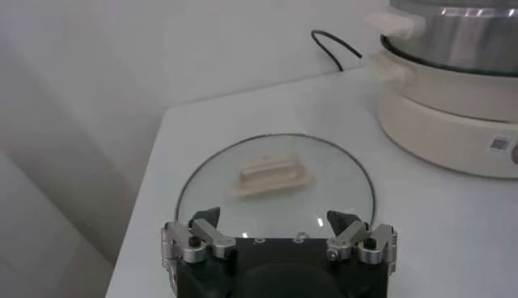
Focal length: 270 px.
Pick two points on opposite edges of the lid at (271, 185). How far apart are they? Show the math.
Actual size ≈ 28.4 cm
Opposite edges: (184, 185), (371, 185)
Size in pixels = 371 - 184 = 187 px
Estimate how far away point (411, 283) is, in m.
0.272
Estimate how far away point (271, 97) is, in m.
0.624
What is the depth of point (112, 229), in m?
0.871
